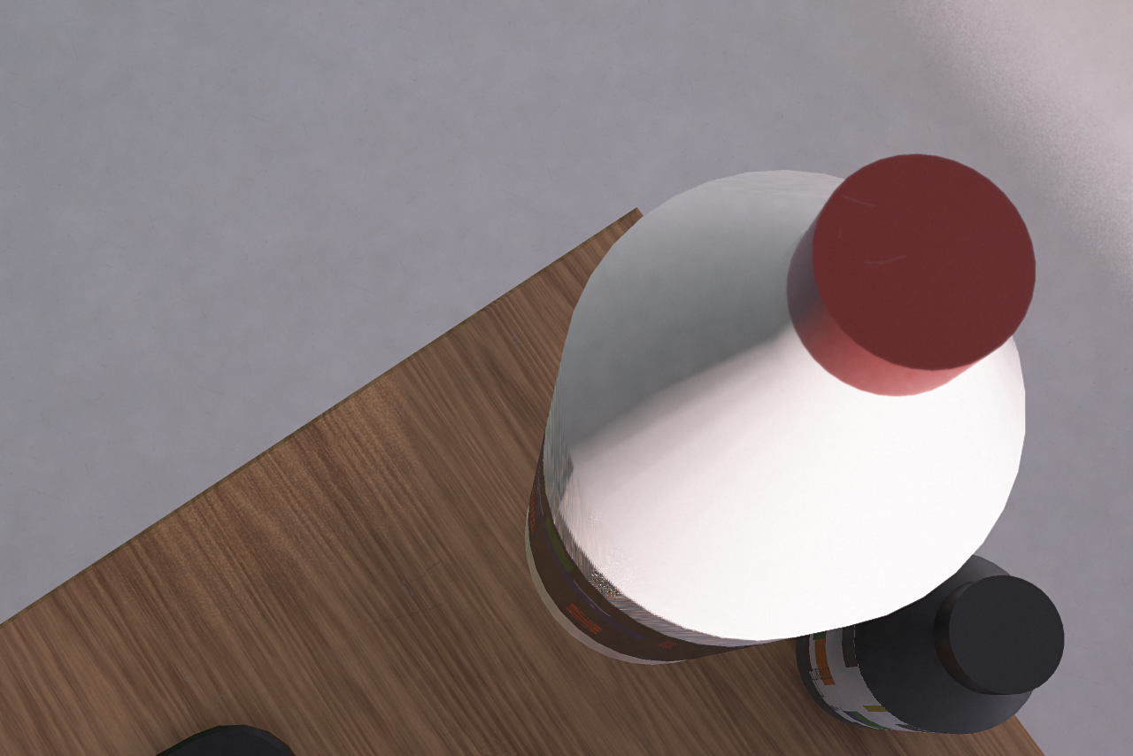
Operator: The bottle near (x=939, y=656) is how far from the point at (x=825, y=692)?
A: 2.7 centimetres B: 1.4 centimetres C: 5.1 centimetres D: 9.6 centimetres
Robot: D
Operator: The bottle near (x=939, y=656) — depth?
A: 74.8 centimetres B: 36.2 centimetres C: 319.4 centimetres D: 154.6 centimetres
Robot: B
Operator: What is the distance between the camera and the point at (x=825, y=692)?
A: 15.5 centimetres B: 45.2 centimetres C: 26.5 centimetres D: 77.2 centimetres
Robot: B
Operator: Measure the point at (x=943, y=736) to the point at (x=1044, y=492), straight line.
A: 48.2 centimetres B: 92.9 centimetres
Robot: B
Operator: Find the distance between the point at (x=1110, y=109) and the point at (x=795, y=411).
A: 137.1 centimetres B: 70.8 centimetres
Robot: A
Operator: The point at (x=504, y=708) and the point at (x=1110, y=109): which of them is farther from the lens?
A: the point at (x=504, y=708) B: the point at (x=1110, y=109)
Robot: B
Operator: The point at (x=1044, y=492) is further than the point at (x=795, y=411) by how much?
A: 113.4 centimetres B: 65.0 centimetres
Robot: A
